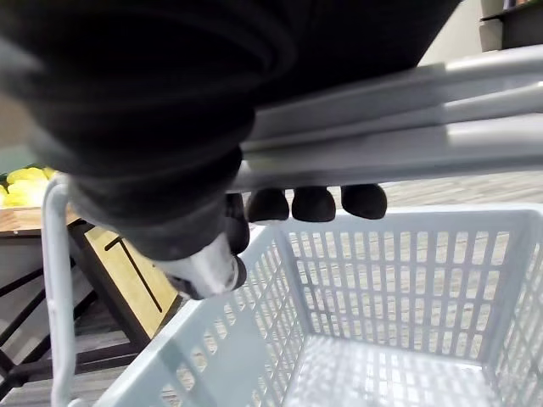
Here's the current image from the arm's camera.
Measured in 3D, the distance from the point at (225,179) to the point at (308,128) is 3.5 centimeters.
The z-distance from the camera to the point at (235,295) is 23.6 centimeters.
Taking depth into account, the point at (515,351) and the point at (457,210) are 13.9 centimeters apart.
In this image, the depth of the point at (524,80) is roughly 6.2 centimeters.
